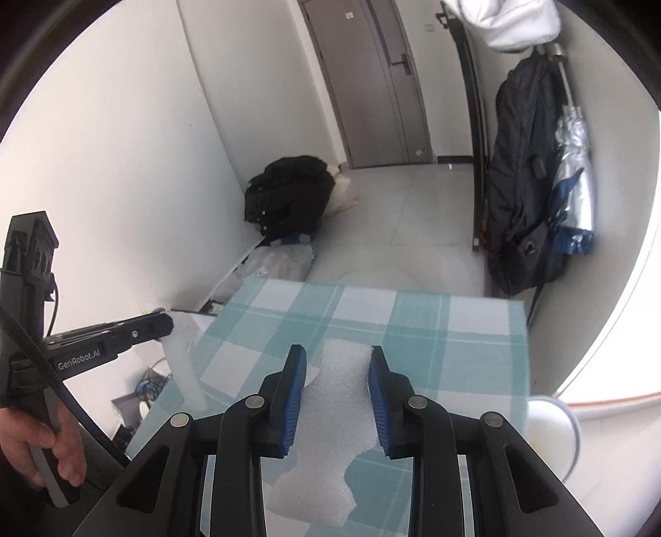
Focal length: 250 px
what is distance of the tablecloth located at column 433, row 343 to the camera 10.2 in
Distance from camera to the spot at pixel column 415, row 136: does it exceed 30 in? yep
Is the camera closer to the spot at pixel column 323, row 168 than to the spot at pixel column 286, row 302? nope
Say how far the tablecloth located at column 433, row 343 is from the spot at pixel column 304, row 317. 6.7 in
